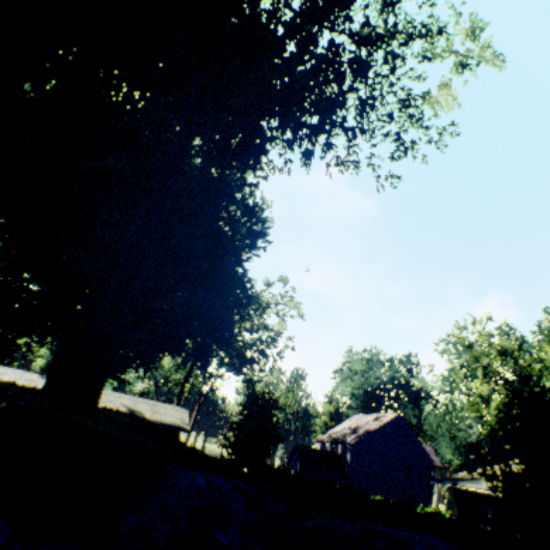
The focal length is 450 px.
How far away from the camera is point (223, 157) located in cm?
2491

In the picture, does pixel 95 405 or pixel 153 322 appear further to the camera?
pixel 153 322

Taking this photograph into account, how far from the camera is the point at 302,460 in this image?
48481 millimetres

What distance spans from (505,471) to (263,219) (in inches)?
1095

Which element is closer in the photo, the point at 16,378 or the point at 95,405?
the point at 95,405

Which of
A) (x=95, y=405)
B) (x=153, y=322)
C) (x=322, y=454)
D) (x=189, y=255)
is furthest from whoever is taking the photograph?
(x=322, y=454)

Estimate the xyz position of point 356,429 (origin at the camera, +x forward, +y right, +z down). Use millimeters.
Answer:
(54345, 9836, 18690)

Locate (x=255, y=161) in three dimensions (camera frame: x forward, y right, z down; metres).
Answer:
(24.29, -1.01, -6.11)

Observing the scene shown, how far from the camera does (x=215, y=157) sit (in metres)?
24.5

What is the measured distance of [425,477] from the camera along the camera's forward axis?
5129 centimetres

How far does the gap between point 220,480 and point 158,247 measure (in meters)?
24.3

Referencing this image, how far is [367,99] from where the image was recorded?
1483 cm

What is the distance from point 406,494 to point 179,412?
26936 millimetres

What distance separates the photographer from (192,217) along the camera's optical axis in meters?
29.3

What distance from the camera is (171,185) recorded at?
12.4 meters

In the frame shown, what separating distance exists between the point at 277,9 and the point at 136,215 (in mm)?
21278

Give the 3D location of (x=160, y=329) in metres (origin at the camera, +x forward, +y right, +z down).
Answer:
(44.39, -11.08, 5.23)

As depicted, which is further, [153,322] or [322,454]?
[322,454]

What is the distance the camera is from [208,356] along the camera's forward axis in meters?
38.0

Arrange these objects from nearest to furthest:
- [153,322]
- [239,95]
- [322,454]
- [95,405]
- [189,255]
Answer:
[95,405], [239,95], [189,255], [153,322], [322,454]

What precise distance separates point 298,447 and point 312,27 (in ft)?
141

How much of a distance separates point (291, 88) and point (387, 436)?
141 feet

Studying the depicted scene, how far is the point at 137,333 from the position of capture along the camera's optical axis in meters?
40.8
